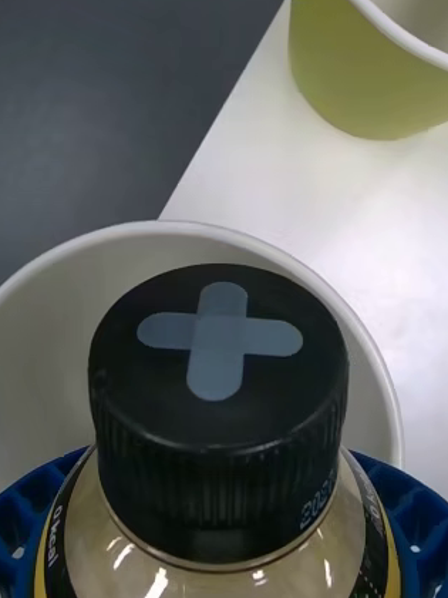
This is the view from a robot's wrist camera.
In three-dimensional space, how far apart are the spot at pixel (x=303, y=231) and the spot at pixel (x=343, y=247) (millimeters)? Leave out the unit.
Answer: 36
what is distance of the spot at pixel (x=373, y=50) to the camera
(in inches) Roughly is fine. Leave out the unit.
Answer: 10
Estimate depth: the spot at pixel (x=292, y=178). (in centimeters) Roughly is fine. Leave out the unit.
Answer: 46
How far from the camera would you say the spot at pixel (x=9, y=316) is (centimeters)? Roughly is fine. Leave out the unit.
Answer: 25
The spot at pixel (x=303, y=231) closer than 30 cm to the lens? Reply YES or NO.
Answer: NO
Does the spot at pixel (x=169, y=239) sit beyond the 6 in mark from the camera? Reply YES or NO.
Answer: YES
